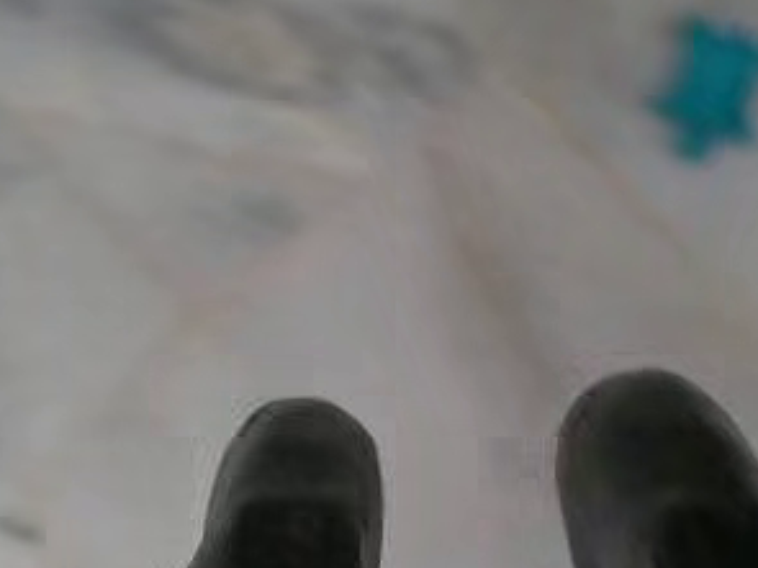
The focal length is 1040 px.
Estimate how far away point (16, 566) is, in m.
0.66
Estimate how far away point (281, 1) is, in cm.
70.0
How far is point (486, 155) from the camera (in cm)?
66.6
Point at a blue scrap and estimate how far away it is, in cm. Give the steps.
Location: (718, 86)
Edges: (667, 72), (756, 112)
Size in the image = √((756 − 667)² + (112 − 72)²) = 98 px
True size ≈ 6.5 cm
Distance from the camera = focal length × true size ÷ size in the image = 1040 × 6.5 ÷ 98 = 69.0 cm
